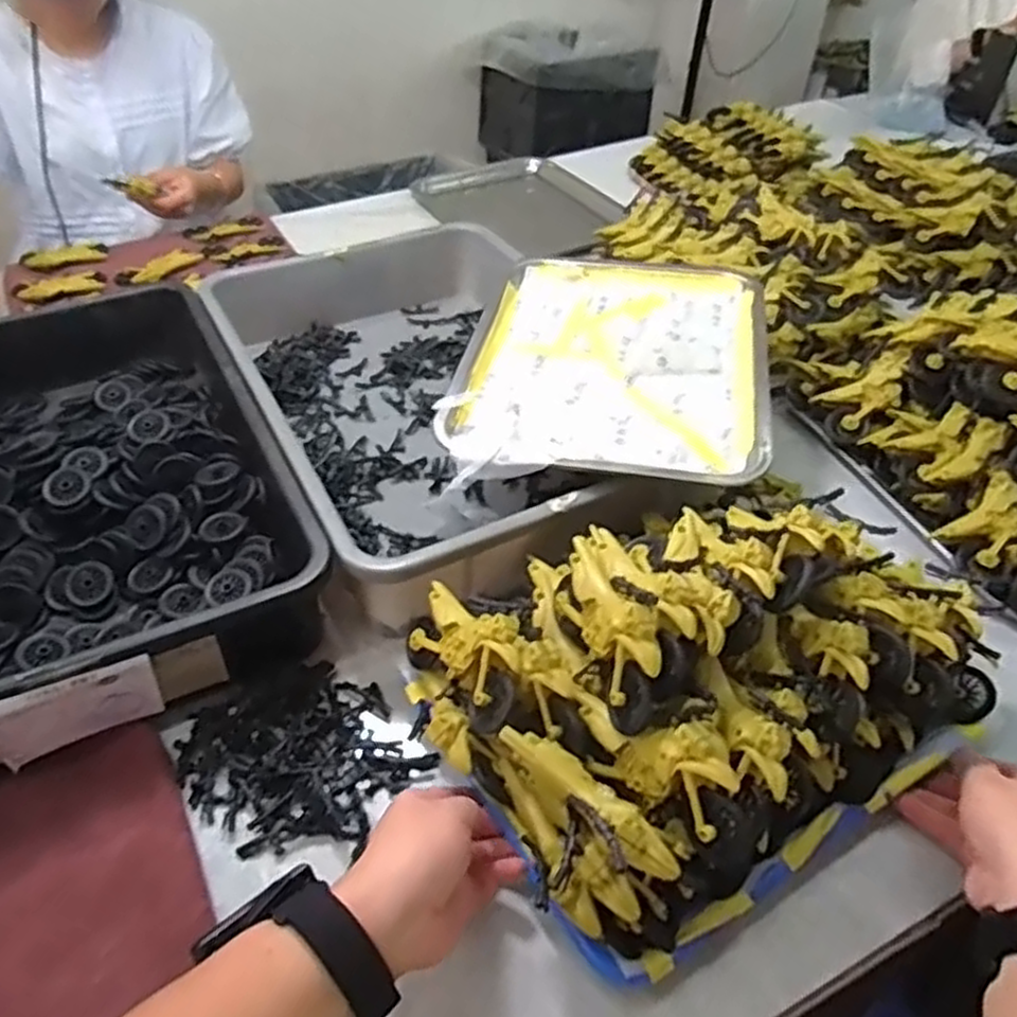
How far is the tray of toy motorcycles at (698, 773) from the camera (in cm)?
49.1
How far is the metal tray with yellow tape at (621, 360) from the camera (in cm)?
71.7
